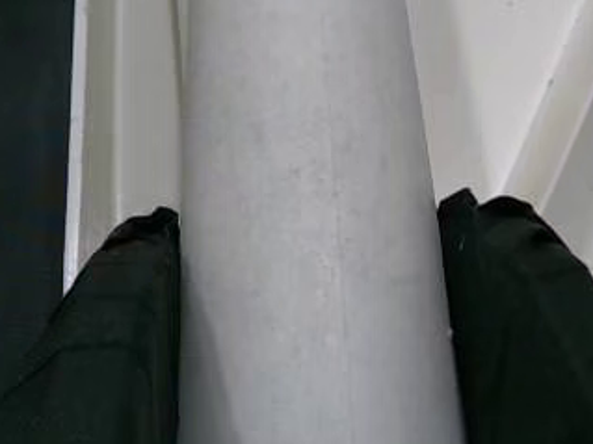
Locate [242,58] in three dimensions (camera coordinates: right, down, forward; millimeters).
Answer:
(-7, -22, 98)

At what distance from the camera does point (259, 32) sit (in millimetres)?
99

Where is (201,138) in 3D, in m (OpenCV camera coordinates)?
(-0.012, -0.011, 0.097)

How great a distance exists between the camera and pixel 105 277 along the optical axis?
3.17 inches

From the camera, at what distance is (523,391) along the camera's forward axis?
0.076 meters

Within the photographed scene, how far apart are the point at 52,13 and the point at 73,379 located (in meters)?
0.143

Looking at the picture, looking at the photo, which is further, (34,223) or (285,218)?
(34,223)

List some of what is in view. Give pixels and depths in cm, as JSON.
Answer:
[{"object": "smooth white round leg tube", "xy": [307, 90], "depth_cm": 9.5}]

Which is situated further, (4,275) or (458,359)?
(4,275)

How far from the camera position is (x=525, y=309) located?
76 millimetres

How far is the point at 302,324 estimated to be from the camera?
0.083m

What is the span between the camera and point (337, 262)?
0.086 m

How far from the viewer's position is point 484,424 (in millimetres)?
84

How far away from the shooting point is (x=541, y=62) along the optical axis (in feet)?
0.558

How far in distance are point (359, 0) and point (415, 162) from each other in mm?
24
